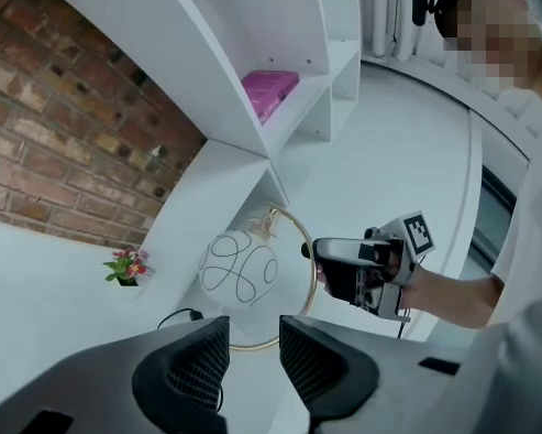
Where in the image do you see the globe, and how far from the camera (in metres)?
(240,269), 0.212 metres

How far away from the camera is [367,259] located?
19.3cm

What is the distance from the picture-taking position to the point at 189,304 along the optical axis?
49.3cm

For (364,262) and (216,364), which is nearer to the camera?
(216,364)

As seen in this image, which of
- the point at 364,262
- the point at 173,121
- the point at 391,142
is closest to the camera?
the point at 364,262

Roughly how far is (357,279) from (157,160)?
596 mm

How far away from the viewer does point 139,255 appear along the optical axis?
0.322m

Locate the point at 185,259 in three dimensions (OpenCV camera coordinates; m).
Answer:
(-0.207, 0.100, 0.359)

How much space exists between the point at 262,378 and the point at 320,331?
53.2 centimetres

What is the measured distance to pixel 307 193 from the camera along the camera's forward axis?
82.8cm

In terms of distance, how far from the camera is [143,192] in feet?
1.462

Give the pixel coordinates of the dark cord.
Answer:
[196, 315]

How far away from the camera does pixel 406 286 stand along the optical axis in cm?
19.3

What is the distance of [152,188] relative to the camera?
1.538ft

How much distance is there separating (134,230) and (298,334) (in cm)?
61.9

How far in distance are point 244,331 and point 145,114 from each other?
0.811m

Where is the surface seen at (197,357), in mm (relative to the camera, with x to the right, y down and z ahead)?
(-37, 73, 64)

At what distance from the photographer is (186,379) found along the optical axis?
2.02 inches

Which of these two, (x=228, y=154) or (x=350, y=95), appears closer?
(x=228, y=154)
